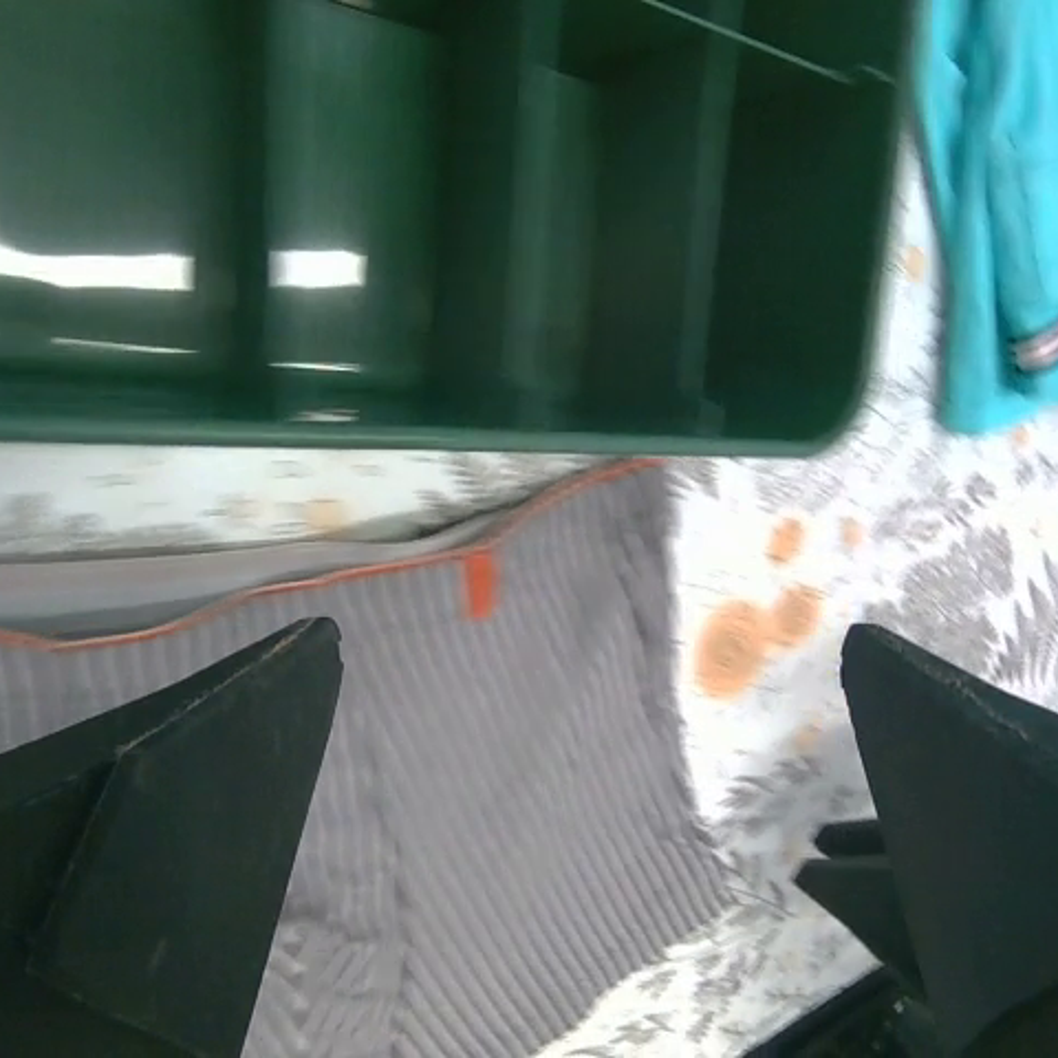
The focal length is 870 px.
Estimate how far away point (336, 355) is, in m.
0.262
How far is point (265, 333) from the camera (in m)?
0.250
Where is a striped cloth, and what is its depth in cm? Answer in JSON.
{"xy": [505, 854], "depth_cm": 33.9}
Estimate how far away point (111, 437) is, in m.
0.156
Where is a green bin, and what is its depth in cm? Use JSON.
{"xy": [574, 225], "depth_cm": 29.7}
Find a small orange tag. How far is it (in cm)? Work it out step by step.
Position in the image: (479, 567)
Opposite edges: (480, 552), (480, 618)
Apparent size = 618 - 552 = 66 px
Physical size ~ 2.4 cm
Distance from the camera = focal length * physical size / apparent size = 870 * 2.4 / 66 = 31.6 cm
